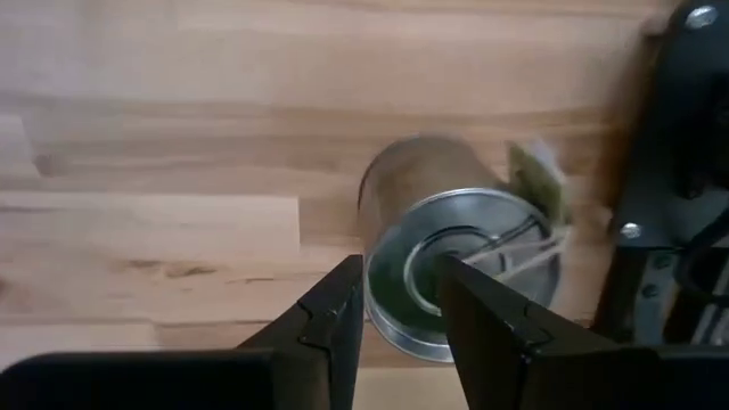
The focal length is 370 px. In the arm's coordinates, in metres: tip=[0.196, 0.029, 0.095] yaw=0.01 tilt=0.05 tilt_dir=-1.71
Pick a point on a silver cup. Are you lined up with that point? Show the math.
Silver cup: at (456, 214)
Going straight down, the gripper lands at: (402, 233)
Offset right in the image ~ 0.019 m
Offset up in the image ~ 0.007 m
Image right, in the arm's axes = (cos(yaw), sin(yaw)) = (cos(0.01), sin(0.01)) = (1.000, 0.010)
Image up, in the arm's axes = (-sin(yaw), cos(yaw)) = (-0.010, 1.000)
Move = offset right * image right + offset up * image up = 0.019 * (1.000, 0.010) + 0.007 * (-0.010, 1.000) = (0.019, 0.007) m
Goal = tip + move = (0.196, 0.029) + (0.019, 0.007) = (0.215, 0.036) m
Length of the move = sqrt(0.019**2 + 0.007**2) = 0.02025 m
Lined up (within 0.02 m)? 0.02025 >= 0.02, so no
